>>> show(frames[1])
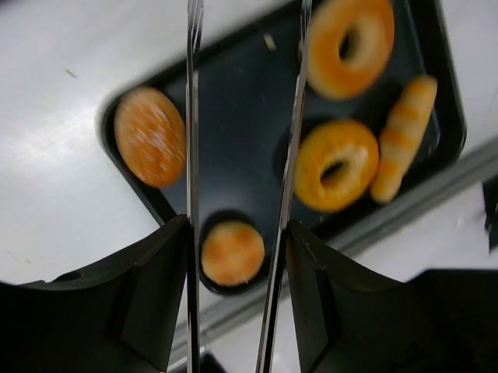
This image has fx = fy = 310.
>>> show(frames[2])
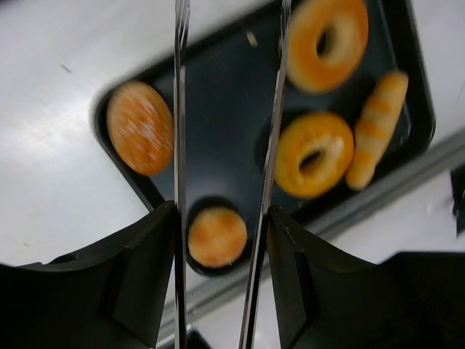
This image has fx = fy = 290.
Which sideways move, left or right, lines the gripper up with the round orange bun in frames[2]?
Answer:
right
